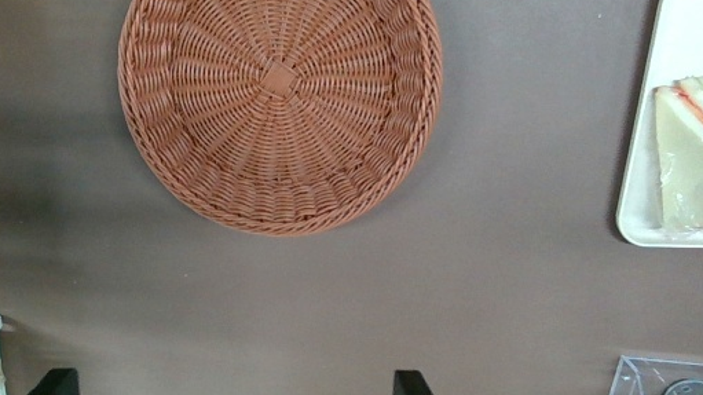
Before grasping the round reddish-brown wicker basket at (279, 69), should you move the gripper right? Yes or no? Yes
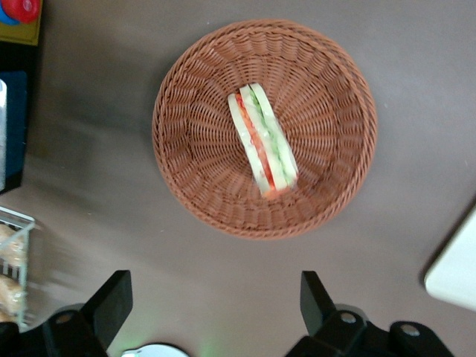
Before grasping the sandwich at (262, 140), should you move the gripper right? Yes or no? Yes
